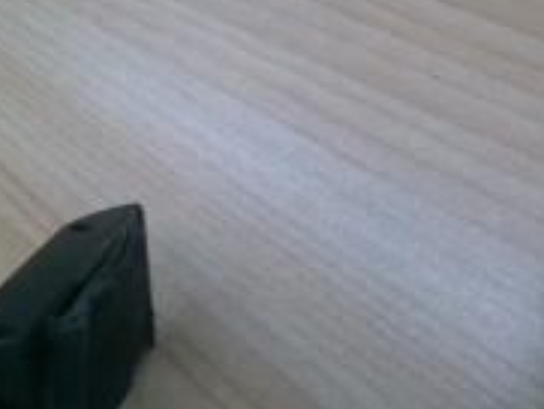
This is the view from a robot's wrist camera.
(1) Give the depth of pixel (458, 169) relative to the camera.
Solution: 11.7cm.
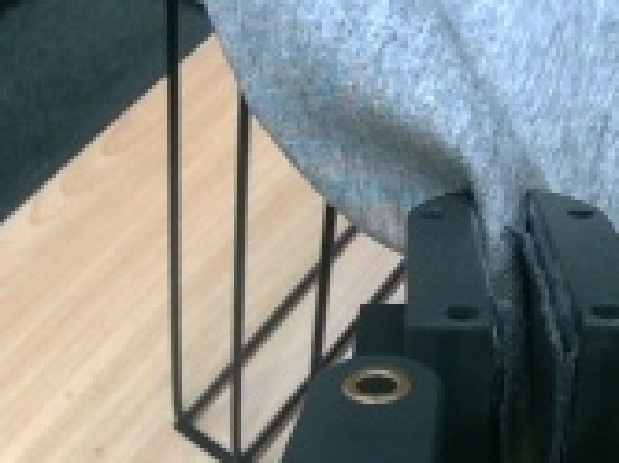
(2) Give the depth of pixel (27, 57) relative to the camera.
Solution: 164.7cm.
